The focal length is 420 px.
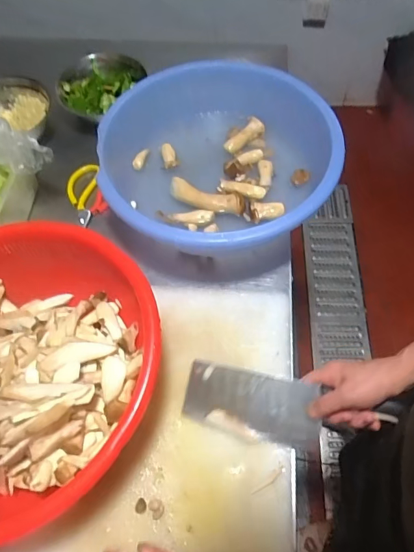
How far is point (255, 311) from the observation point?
62.0cm

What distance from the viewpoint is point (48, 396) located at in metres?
0.47

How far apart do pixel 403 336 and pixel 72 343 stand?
50.95 inches

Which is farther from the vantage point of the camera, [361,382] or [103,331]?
[103,331]

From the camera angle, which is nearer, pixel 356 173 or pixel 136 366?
pixel 136 366

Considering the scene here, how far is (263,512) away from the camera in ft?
1.65

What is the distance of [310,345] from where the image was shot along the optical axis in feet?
4.18

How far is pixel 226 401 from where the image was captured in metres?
0.55

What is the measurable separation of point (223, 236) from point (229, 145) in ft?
0.79

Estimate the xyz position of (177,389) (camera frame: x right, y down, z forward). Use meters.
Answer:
(-0.038, 0.153, 0.581)

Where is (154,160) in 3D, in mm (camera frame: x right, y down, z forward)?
(-90, -201, 735)

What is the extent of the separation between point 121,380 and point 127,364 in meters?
0.02

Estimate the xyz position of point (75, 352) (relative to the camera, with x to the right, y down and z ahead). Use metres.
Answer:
(-0.155, 0.090, 0.512)

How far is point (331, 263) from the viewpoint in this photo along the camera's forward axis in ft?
4.54

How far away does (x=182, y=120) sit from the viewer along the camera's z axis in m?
0.74

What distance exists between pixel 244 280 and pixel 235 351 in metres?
0.12

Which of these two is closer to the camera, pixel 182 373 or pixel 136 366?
pixel 136 366

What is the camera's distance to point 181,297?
0.63 meters

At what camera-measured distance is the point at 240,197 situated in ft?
2.25

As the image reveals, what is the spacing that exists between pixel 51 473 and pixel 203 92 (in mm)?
603

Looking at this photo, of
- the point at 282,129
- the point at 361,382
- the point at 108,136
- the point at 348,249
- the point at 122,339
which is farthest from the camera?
the point at 348,249

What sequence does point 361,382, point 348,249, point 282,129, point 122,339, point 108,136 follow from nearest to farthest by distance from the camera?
point 361,382
point 122,339
point 108,136
point 282,129
point 348,249

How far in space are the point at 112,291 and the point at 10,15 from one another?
1154 mm
